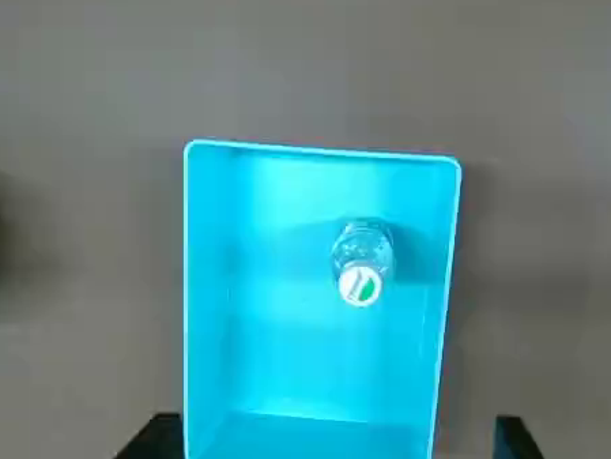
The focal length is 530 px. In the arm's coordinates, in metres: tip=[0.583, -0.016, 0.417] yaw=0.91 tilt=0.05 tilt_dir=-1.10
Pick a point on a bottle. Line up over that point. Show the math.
Bottle: at (365, 263)
Spot straight below the gripper: (372, 254)
Error right in the image ≈ -0.006 m
Error up in the image ≈ -0.004 m
Image right, in the arm's axes = (cos(yaw), sin(yaw)) = (cos(0.91), sin(0.91)) = (0.614, 0.790)
Image up, in the arm's axes = (-sin(yaw), cos(yaw)) = (-0.790, 0.614)
Move = error right * image right + error up * image up = -0.006 * (0.614, 0.790) + (-0.004) * (-0.790, 0.614) = (-0.001, -0.007) m
Target = tip + move = (0.583, -0.016) + (-0.001, -0.007) = (0.582, -0.023) m
Distance to move = sqrt((-0.001)^2 + (-0.007)^2) = 0.007 m
Lined up before moving (within 0.02 m)? 0.007 < 0.02, so yes
